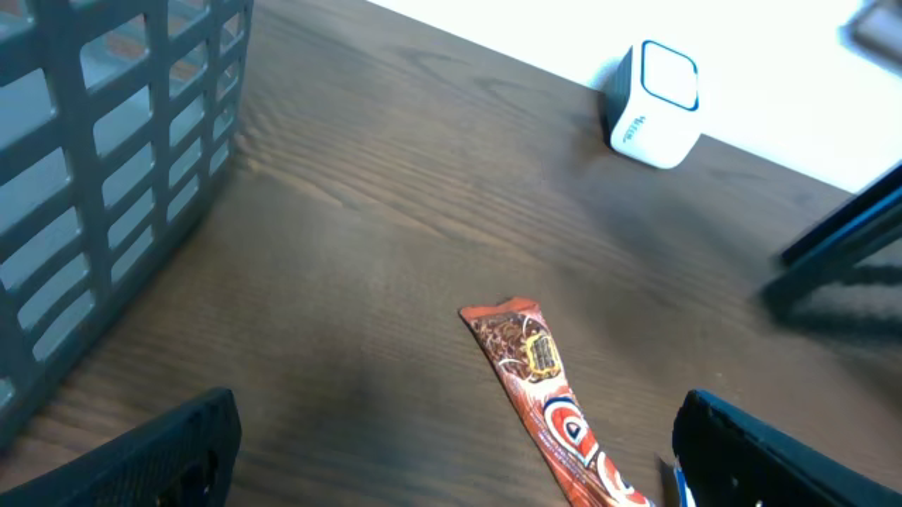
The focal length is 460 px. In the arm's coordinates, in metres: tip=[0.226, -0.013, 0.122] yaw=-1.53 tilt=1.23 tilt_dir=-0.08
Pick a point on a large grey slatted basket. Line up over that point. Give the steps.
Large grey slatted basket: pixel (123, 68)
Going straight down, the gripper lands: below the picture
Gap right in the picture ~ -0.100 m
Gap up in the picture ~ 0.084 m
Picture right, in the arm's axes = (cos(yaw), sin(yaw)) = (cos(-1.53), sin(-1.53)) = (0.041, -0.999)
Picture up, in the arm's axes = (-sin(yaw), cos(yaw)) = (0.999, 0.041)
Move = gap right * picture right + gap up * picture up = -0.100 * (0.041, -0.999) + 0.084 * (0.999, 0.041) = (0.080, 0.103) m
Goal = tip + move = (0.226, -0.013) + (0.080, 0.103) = (0.306, 0.090) m
Length of the move = sqrt(0.080**2 + 0.103**2) = 0.130 m
Lined up already (within 0.02 m)? 0.130 >= 0.02, so no
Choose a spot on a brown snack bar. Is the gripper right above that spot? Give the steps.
Brown snack bar: pixel (509, 326)
Going straight down, the gripper lands: below the picture
Gap right in the picture ~ 0.076 m
Gap up in the picture ~ 0.114 m
Picture right, in the arm's axes = (cos(yaw), sin(yaw)) = (cos(-1.53), sin(-1.53)) = (0.041, -0.999)
Picture up, in the arm's axes = (-sin(yaw), cos(yaw)) = (0.999, 0.041)
Move = gap right * picture right + gap up * picture up = 0.076 * (0.041, -0.999) + 0.114 * (0.999, 0.041) = (0.117, -0.071) m
Goal = tip + move = (0.226, -0.013) + (0.117, -0.071) = (0.343, -0.084) m
Length of the move = sqrt(0.117**2 + (-0.071)**2) = 0.137 m
Lined up (within 0.02 m)? 0.137 >= 0.02, so no
